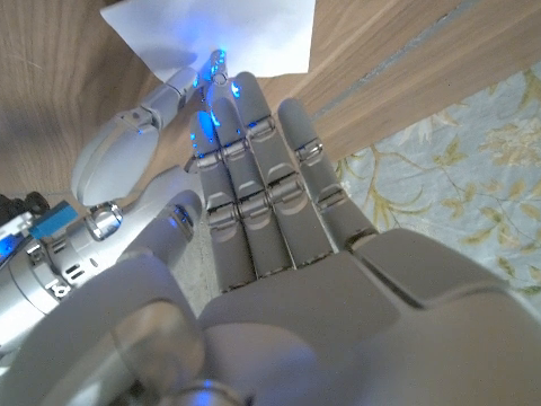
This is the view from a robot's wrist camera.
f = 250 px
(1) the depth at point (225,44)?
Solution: It's about 8.2 inches away.
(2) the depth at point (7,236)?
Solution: It's about 6.7 inches away.
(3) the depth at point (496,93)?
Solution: It's about 17.2 inches away.
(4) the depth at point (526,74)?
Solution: It's about 16.2 inches away.
